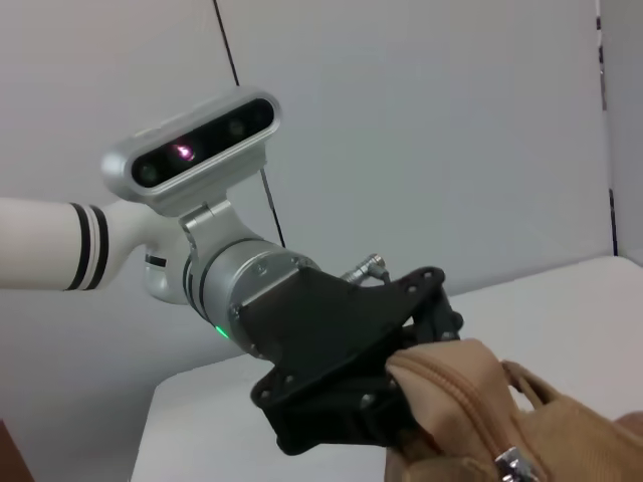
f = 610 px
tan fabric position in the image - 472,402
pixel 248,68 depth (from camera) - 667 mm
